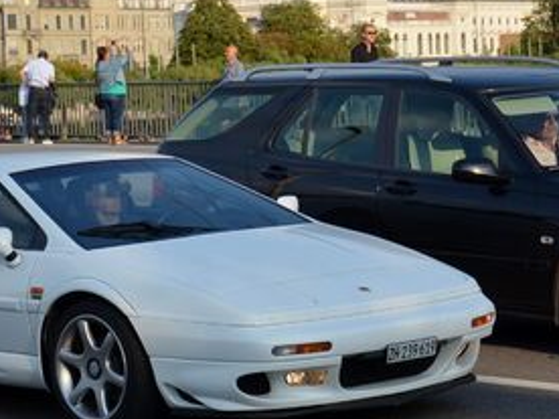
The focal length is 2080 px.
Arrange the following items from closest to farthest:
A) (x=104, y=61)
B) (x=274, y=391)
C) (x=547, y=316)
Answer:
(x=274, y=391) → (x=547, y=316) → (x=104, y=61)

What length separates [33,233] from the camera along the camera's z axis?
9.48 metres

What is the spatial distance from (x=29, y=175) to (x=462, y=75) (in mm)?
3250

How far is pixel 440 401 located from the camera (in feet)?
32.2

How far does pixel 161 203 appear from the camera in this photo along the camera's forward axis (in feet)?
32.1

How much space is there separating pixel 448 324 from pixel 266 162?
370 cm

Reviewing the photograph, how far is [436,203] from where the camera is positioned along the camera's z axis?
38.2ft

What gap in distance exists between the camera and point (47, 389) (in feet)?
30.4

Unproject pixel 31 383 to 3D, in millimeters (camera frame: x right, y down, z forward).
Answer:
(-1121, 787, 9345)

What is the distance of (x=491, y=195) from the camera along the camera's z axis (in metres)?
11.5

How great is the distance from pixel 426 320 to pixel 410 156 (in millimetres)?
3124

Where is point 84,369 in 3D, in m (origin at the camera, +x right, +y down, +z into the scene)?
(-0.86, 0.70, 9.06)

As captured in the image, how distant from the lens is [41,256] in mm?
9305

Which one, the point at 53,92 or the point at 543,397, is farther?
the point at 53,92

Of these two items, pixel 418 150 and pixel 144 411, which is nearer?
pixel 144 411

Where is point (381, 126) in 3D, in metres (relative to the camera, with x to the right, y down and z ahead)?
(0.60, -0.48, 12.15)

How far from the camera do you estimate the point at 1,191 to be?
980cm

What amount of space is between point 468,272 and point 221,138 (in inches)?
85.3

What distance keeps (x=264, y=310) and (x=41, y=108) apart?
29724mm

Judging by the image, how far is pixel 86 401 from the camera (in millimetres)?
9061

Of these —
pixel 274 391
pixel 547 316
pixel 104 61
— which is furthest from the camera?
pixel 104 61

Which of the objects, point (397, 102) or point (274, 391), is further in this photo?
point (397, 102)

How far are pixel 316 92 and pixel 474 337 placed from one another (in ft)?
11.9
